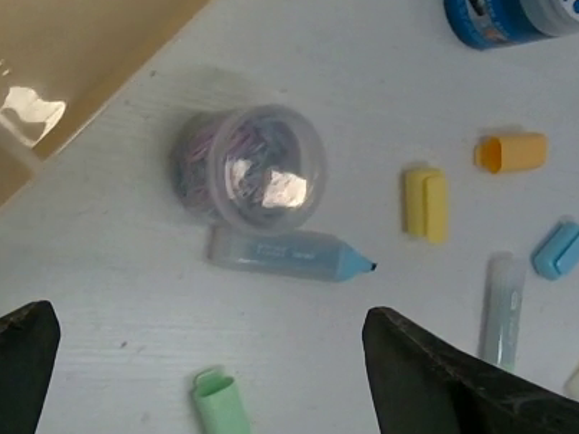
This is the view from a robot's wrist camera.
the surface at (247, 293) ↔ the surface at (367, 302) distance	82 mm
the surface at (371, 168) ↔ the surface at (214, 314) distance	126 mm
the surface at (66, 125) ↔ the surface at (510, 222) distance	296 mm
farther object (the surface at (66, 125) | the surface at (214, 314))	the surface at (214, 314)
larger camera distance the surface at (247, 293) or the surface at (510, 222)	the surface at (510, 222)
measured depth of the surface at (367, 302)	353 mm
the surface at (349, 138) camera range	333 mm
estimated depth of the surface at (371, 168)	342 mm
